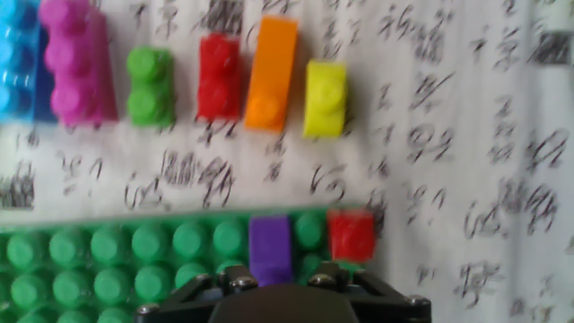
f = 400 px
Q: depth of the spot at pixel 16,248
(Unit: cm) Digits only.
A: 30.5
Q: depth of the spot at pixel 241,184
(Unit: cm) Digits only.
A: 35.4
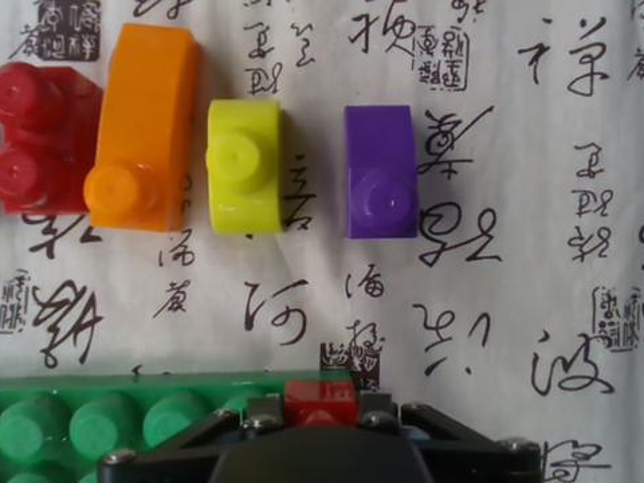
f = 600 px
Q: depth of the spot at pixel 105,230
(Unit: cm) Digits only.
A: 29.7
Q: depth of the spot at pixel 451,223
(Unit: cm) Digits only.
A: 29.9
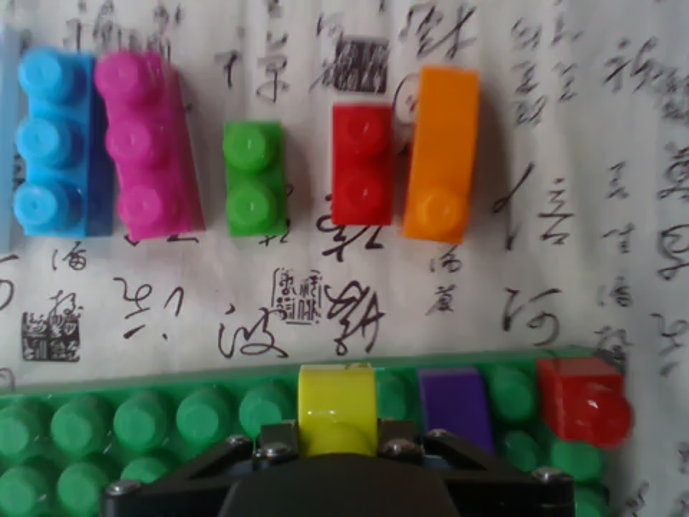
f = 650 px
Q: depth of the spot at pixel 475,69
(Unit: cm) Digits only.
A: 36.1
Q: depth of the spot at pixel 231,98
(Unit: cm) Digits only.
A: 36.1
